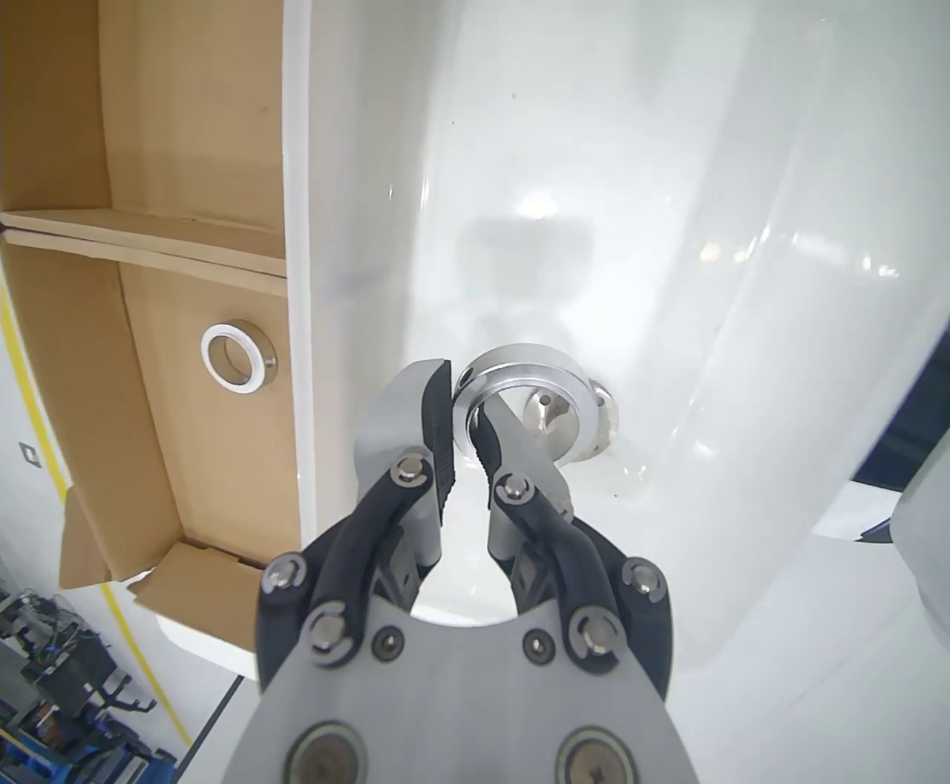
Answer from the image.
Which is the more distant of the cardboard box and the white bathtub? the cardboard box
